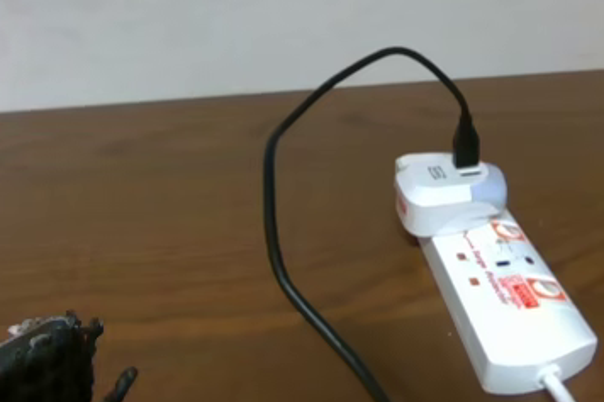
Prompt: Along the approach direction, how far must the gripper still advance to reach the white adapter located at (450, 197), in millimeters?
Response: ~233 mm

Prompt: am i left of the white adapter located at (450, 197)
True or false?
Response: true

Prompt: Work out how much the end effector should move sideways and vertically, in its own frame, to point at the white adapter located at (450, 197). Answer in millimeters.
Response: right: 57 mm, then down: 89 mm

